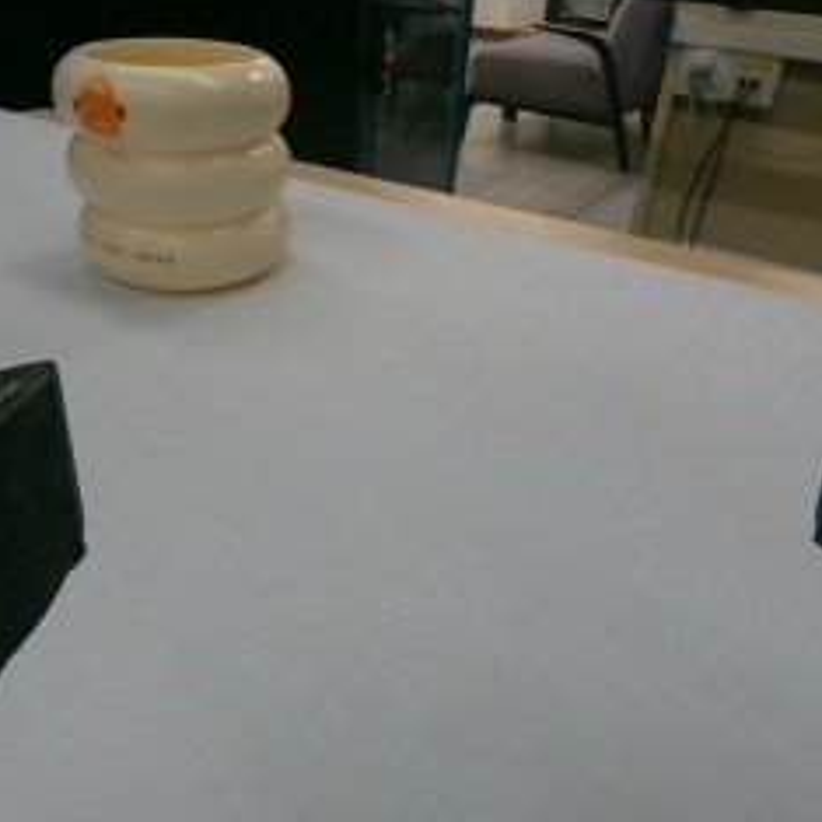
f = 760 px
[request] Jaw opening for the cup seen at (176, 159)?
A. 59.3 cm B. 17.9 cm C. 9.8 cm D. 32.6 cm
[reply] C.
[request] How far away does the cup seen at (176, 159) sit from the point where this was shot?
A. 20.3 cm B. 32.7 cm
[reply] B.
